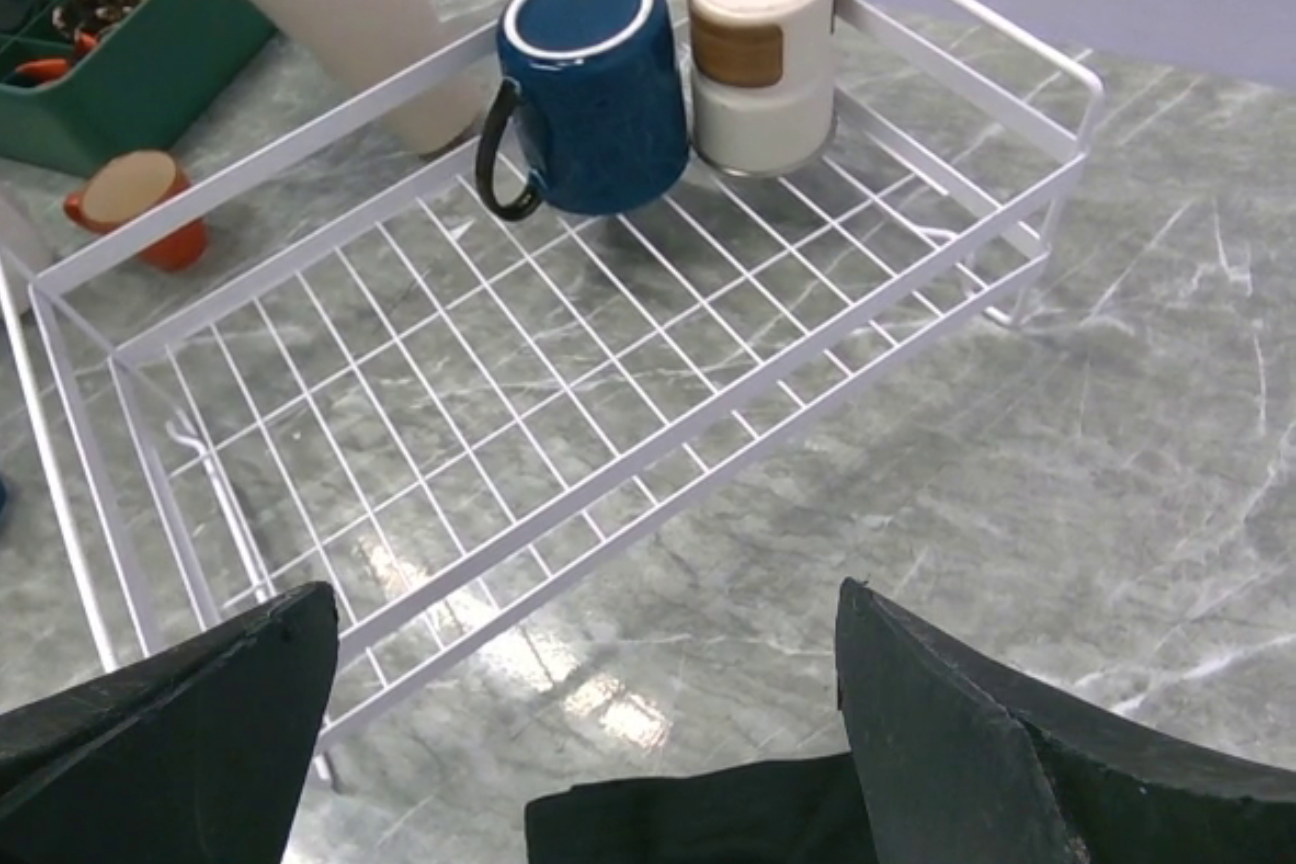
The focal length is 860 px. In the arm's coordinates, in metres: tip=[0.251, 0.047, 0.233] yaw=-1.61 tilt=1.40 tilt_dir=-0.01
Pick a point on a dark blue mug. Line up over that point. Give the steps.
Dark blue mug: at (586, 51)
Going straight down, the gripper lands at: (697, 821)
Gap right in the image ≈ -0.023 m
Gap up in the image ≈ 0.303 m
Image right, in the arm's axes = (cos(yaw), sin(yaw)) = (cos(-1.61), sin(-1.61)) = (-0.039, -0.999)
Image up, in the arm's axes = (-sin(yaw), cos(yaw)) = (0.999, -0.039)
Move = gap right × image right + gap up × image up = -0.023 × (-0.039, -0.999) + 0.303 × (0.999, -0.039) = (0.304, 0.011) m
New position = tip + move = (0.251, 0.047) + (0.304, 0.011) = (0.555, 0.058) m
Length of the move = √(0.304² + 0.011²) = 0.304 m
Lined up already (within 0.02 m)? 0.304 ≥ 0.02, so no
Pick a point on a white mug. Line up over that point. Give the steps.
White mug: at (762, 31)
Going straight down, the gripper lands at: (697, 821)
Gap right in the image ≈ 0.055 m
Gap up in the image ≈ 0.309 m
Image right, in the arm's axes = (cos(yaw), sin(yaw)) = (cos(-1.61), sin(-1.61)) = (-0.039, -0.999)
Image up, in the arm's axes = (-sin(yaw), cos(yaw)) = (0.999, -0.039)
Move = gap right × image right + gap up × image up = 0.055 × (-0.039, -0.999) + 0.309 × (0.999, -0.039) = (0.307, -0.067) m
New position = tip + move = (0.251, 0.047) + (0.307, -0.067) = (0.558, -0.020) m
Length of the move = √(0.307² + (-0.067)²) = 0.314 m
Lined up already (within 0.02 m)? 0.314 ≥ 0.02, so no
